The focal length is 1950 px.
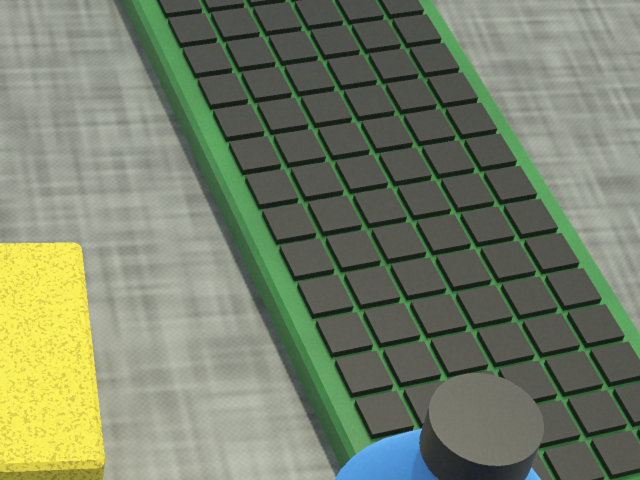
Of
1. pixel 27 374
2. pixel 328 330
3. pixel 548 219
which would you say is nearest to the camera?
pixel 27 374

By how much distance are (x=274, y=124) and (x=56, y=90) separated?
9.3 cm

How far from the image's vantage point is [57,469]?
637 mm

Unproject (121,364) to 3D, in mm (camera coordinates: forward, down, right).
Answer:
(702, 45, -71)

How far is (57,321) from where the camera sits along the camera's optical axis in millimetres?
677

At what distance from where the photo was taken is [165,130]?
790 mm

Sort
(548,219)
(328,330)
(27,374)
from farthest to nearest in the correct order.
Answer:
(548,219) → (328,330) → (27,374)

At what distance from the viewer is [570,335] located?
0.722 meters

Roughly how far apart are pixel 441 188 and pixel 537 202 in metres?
0.038

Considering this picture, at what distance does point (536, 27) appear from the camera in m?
0.872

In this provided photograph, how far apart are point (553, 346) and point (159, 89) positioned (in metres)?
0.203

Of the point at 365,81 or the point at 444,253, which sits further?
the point at 365,81

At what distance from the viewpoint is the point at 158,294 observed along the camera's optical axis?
728mm

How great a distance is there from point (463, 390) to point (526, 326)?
0.731 ft

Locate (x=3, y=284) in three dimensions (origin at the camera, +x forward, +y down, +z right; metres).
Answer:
(0.685, 0.016, -0.111)

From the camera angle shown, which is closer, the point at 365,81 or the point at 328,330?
the point at 328,330

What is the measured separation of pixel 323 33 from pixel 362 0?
3.0cm

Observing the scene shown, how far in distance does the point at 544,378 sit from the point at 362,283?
76 mm

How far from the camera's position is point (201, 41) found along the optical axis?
0.806 m

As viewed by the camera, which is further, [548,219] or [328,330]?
[548,219]

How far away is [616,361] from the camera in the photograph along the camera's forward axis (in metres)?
0.717

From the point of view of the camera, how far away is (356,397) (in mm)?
690

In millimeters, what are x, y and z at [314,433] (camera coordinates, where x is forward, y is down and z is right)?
(694, 69, -2)
